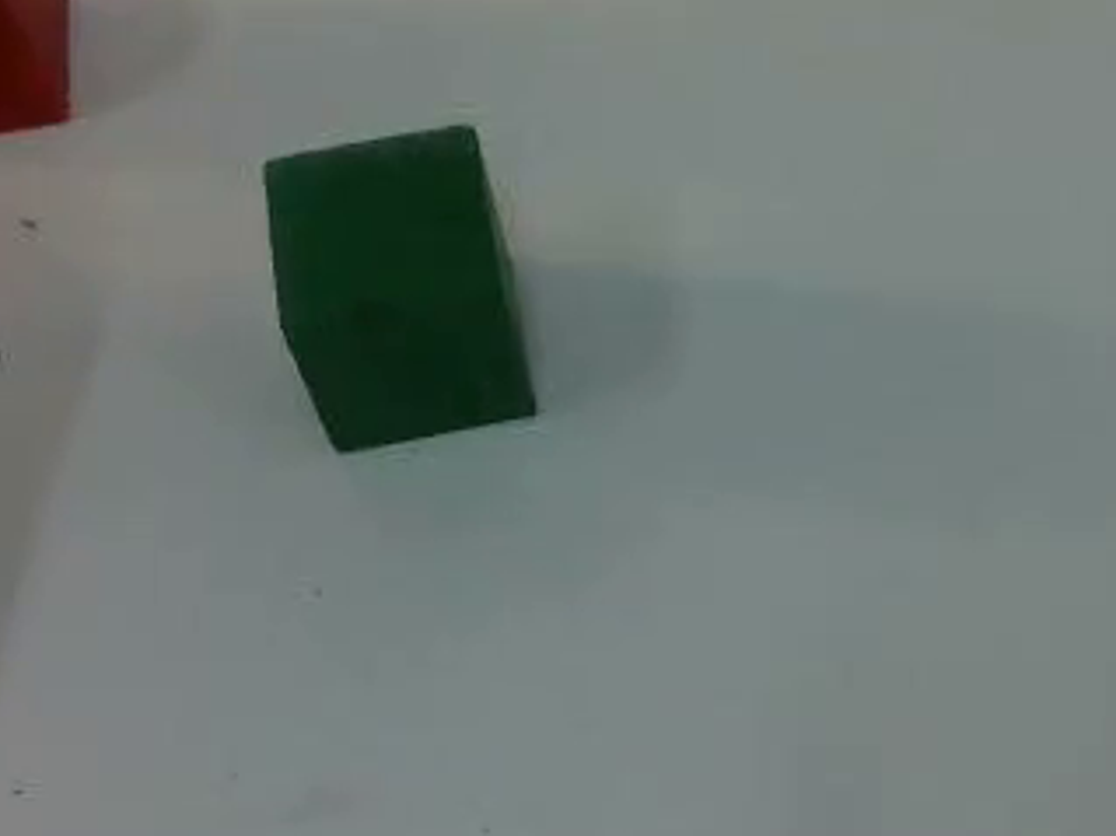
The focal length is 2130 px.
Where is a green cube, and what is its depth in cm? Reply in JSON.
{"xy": [393, 288], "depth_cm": 45.7}
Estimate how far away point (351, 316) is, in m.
0.46
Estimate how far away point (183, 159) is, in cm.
54.6
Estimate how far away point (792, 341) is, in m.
0.51
